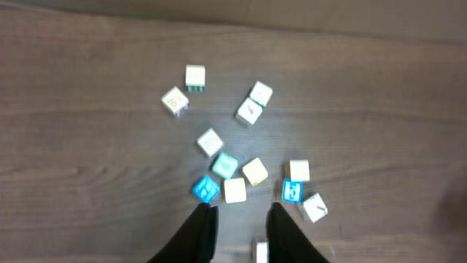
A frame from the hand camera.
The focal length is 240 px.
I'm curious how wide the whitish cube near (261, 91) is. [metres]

0.03 m

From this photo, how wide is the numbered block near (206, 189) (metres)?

0.03 m

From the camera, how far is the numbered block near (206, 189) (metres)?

0.34 m

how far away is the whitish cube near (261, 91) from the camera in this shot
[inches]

15 in

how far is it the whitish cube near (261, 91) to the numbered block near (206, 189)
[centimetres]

17 cm

